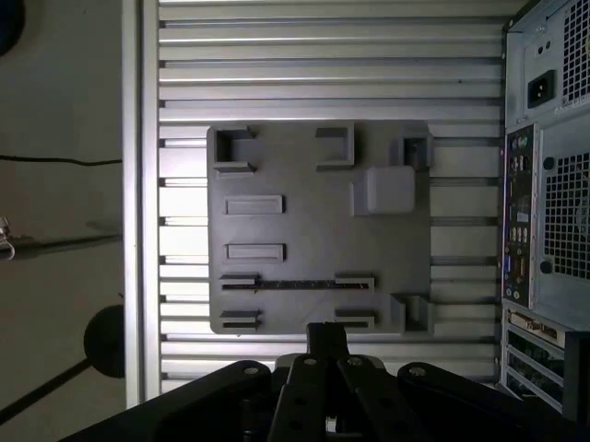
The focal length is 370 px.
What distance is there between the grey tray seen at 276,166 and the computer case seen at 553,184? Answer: 0.232 metres
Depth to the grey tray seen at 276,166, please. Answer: 0.356 metres
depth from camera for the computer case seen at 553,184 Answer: 0.276 metres
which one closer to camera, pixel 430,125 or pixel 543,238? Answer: pixel 543,238
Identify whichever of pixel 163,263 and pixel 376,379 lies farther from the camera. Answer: pixel 163,263
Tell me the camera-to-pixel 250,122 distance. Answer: 0.360 metres
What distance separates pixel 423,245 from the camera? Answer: 0.355 metres
